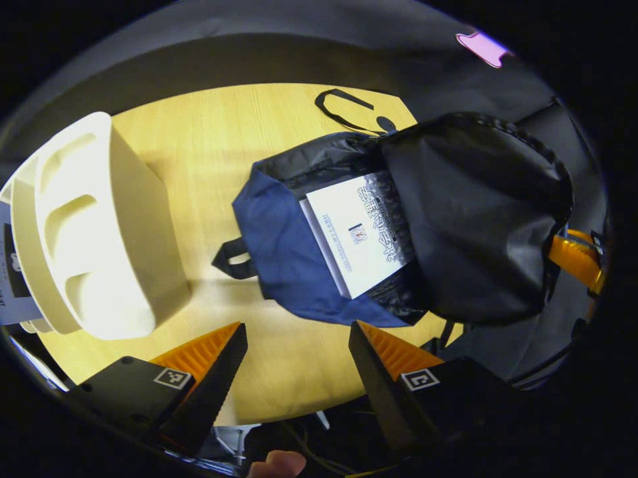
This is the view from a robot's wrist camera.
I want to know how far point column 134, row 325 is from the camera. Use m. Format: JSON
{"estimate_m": 0.124}

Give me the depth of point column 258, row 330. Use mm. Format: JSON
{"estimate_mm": 287}

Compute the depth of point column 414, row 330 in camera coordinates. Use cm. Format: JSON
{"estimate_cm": 38.7}

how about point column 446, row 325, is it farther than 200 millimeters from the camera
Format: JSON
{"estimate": true}

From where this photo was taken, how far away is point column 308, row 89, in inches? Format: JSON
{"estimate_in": 14.8}

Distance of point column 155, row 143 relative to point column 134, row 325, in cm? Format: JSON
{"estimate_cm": 35.7}

